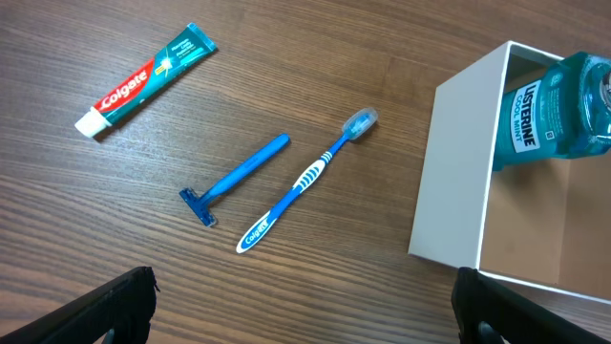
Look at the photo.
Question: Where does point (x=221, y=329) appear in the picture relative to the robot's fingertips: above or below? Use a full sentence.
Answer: Point (x=221, y=329) appears below the robot's fingertips in the picture.

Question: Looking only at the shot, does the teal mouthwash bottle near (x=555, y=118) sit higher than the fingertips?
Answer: Yes.

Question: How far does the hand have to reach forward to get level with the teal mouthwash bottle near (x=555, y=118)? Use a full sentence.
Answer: The forward offset of the teal mouthwash bottle near (x=555, y=118) from the gripper's fingertips along the gripper's axis is 13.3 cm.

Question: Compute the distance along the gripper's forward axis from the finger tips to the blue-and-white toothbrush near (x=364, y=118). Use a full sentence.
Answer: The forward offset of the blue-and-white toothbrush near (x=364, y=118) from the gripper's fingertips along the gripper's axis is 22.6 cm.

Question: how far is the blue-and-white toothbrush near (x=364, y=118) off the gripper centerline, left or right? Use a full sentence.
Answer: The TCP must translate sideways to align with the blue-and-white toothbrush near (x=364, y=118), by 5.7 cm to the right.

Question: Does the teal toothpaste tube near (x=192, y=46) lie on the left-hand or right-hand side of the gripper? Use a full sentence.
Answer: In this image, the teal toothpaste tube near (x=192, y=46) sits on the gripper's left.

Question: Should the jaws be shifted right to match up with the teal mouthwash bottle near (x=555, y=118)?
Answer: yes

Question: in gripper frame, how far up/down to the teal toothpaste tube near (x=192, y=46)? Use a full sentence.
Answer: In the gripper's own frame, the vertical correction needed to align with the teal toothpaste tube near (x=192, y=46) is 5.1 cm up.

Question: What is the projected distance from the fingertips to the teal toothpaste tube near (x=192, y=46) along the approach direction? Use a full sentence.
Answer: For the fingertips to be even with the teal toothpaste tube near (x=192, y=46), the arm must advance 24.8 cm.

